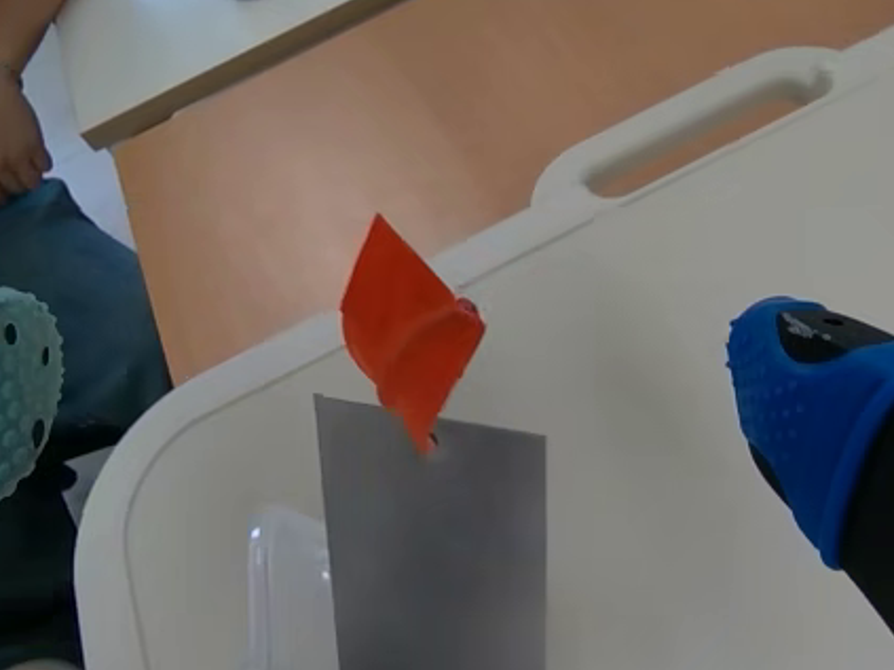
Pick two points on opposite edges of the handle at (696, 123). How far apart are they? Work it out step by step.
True size ≈ 12.8 cm
Edge pixels: (537, 204), (837, 52)
Size in pixels = √((837 - 537)² + (204 - 52)²) = 336 px
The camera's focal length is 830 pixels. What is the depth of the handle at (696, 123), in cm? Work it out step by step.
Distance from the camera = focal length · true size / size in pixels = 830 · 12.8 / 336 = 31.6 cm
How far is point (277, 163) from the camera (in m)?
0.689
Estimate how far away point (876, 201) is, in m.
0.277
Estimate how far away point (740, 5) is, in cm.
66.6
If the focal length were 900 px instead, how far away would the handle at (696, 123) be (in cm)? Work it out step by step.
Distance from the camera = focal length · true size / size in pixels = 900 · 12.8 / 336 = 34.3 cm
